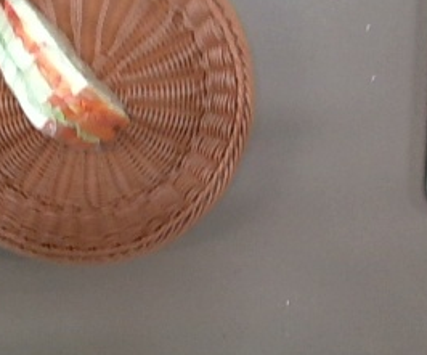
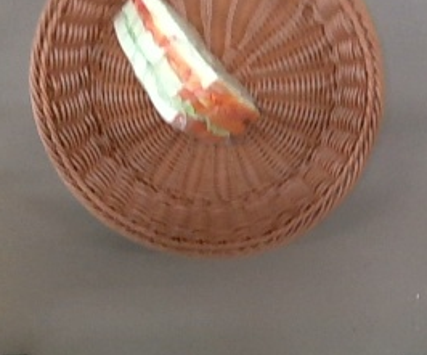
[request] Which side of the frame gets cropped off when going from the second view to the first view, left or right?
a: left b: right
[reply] a: left
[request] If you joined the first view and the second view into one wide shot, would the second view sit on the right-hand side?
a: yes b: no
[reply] b: no
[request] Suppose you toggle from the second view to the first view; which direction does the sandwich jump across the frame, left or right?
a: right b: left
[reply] b: left
